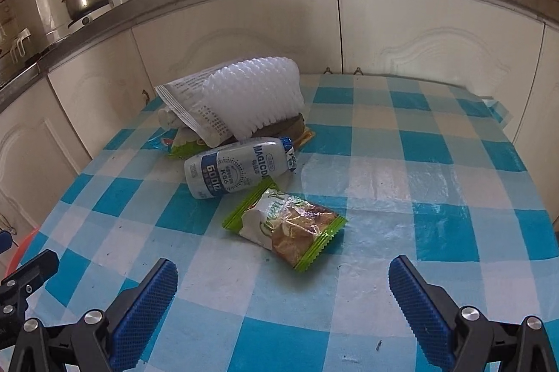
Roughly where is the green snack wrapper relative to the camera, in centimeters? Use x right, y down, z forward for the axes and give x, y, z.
(0.1, 2.7, 18.0)
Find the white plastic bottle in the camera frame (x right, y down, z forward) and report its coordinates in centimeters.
(-3.9, -1.5, 21.2)
